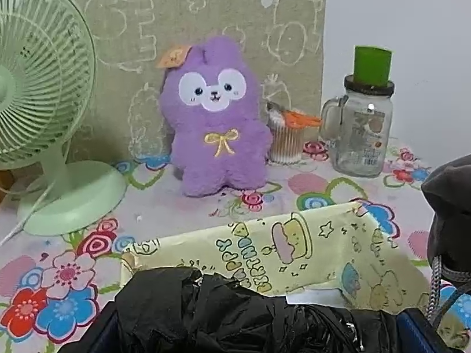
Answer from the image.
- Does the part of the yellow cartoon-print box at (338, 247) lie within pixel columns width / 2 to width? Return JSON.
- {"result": "yes"}
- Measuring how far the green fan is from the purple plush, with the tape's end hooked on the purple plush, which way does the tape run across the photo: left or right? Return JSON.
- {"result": "left"}
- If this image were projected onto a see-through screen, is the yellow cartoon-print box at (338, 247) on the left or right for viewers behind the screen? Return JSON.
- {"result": "left"}
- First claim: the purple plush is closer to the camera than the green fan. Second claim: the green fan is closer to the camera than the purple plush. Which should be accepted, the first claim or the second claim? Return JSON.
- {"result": "the second claim"}
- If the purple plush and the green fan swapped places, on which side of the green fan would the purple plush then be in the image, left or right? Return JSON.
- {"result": "left"}
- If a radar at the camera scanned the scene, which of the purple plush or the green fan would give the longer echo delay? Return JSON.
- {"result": "the purple plush"}
